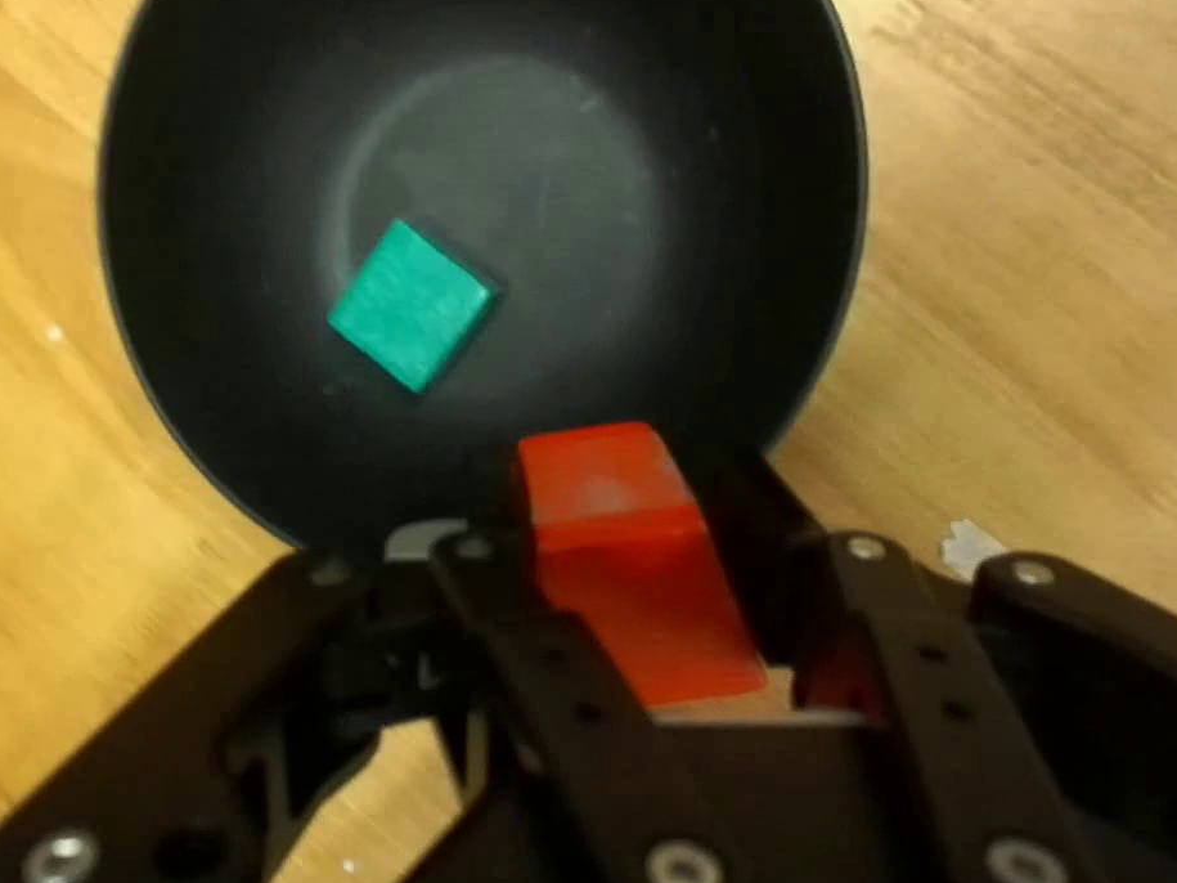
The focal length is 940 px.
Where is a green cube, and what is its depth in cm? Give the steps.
Location: (414, 303)
Edge pixels: (360, 270), (460, 346)
Size in pixels = √((460 − 360)² + (346 − 270)²) = 126 px
Physical size ≈ 3.6 cm
Distance = focal length × physical size / size in pixels = 940 × 3.6 / 126 = 26.9 cm
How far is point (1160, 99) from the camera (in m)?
0.230
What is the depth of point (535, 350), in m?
0.274
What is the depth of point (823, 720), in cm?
9.7
